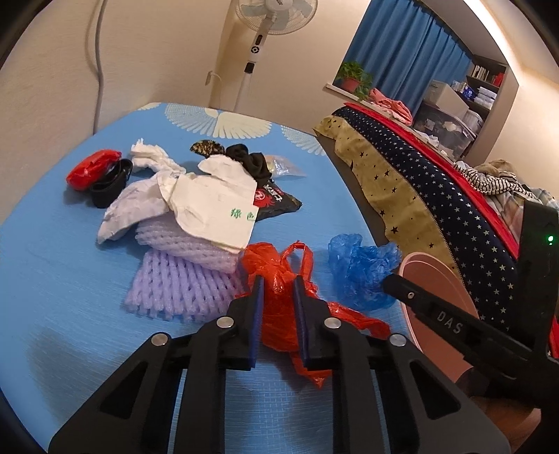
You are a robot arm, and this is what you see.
| camera depth of the surface at 115,165 (inches) | 7.5 |
| which farther the surface at 220,347 vs the surface at 374,264 | surface at 374,264 |
| estimated depth of the surface at 182,303 (inches) | 5.2 |
